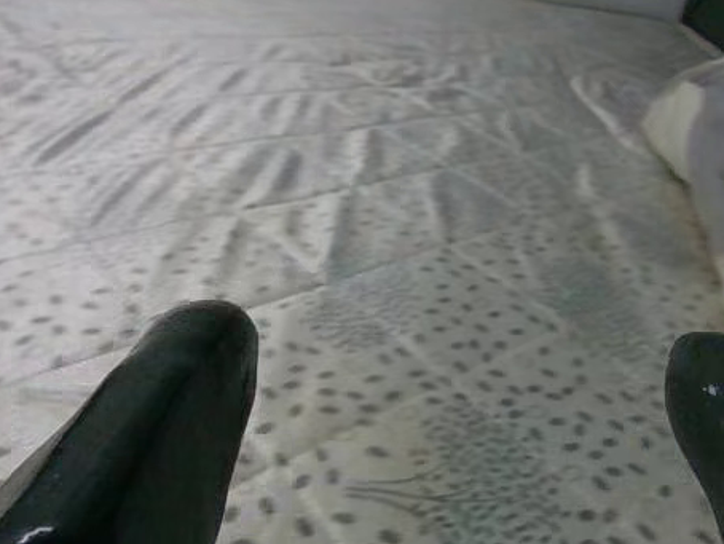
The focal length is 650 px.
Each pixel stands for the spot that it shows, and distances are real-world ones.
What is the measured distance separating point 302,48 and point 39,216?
0.47m

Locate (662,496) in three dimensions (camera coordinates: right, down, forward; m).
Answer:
(0.134, 0.100, 0.274)

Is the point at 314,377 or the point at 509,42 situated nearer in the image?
the point at 314,377

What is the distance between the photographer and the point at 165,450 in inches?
2.71

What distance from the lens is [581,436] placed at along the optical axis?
11.84 inches

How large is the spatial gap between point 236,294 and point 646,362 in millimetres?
235

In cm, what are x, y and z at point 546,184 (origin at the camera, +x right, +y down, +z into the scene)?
(15.9, -7.6, 55.6)

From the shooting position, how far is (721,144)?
18.31 inches

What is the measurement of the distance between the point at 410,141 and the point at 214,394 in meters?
0.54

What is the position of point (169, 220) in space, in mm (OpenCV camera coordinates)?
(-121, -32, 431)

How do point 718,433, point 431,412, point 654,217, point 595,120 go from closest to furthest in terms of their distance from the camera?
point 718,433 < point 431,412 < point 654,217 < point 595,120

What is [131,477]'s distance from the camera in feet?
0.21

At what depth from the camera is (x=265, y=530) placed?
246 millimetres

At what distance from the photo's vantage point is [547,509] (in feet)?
0.86

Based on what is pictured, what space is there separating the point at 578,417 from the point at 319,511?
13.8 centimetres

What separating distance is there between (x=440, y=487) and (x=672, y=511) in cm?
10.3

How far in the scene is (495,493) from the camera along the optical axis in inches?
10.54

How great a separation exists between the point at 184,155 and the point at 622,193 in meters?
0.37

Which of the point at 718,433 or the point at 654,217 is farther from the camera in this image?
the point at 654,217

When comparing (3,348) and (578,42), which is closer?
(3,348)

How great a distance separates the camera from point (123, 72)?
655mm

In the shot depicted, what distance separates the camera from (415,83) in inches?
29.50

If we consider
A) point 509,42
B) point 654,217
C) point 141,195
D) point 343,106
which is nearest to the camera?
point 141,195
